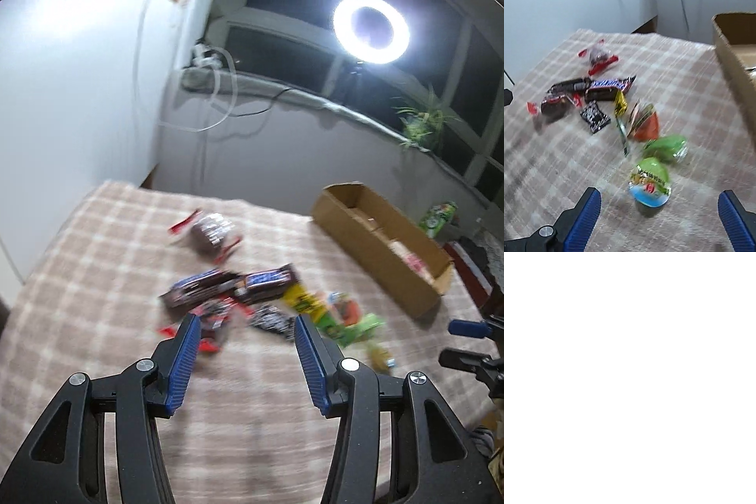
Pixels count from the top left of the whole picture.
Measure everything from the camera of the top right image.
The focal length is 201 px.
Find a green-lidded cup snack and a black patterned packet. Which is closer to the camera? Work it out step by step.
Green-lidded cup snack: at (652, 184), depth: about 17.2 cm
Black patterned packet: at (595, 118), depth: about 24.7 cm
Comparison: 17.2 < 24.7
Closer: green-lidded cup snack
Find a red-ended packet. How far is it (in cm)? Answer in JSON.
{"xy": [600, 59], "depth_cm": 29.9}
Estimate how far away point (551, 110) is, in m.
0.280
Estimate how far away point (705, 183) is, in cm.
18.5
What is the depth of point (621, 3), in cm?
54.2
